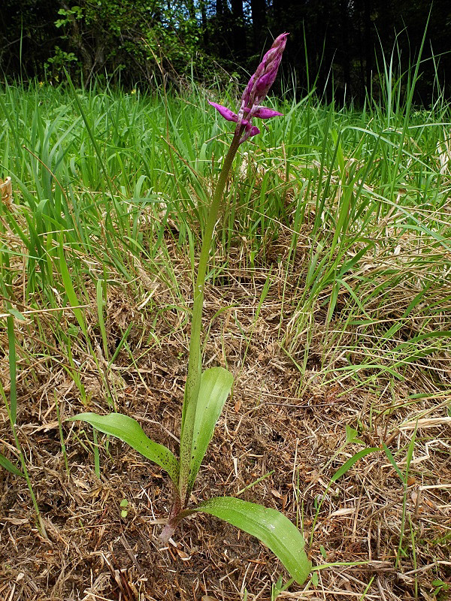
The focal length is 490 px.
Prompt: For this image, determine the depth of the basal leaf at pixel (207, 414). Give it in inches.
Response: 12.7 in.

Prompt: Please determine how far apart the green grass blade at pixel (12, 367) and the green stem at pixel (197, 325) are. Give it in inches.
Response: 4.1 in.

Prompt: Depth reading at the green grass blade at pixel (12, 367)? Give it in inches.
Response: 10.7 in.

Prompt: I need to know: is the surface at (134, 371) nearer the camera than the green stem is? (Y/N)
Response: N.

